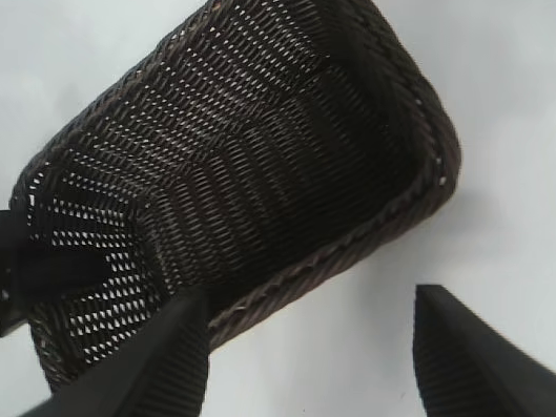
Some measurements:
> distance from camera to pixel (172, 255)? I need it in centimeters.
40.1 cm.
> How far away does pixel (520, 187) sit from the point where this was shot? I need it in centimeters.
30.6 cm.
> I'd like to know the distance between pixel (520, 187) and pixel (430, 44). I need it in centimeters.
11.2 cm.
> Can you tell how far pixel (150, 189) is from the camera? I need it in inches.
16.2 in.
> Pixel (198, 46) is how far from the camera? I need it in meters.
0.324 m.
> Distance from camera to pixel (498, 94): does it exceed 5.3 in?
Yes.
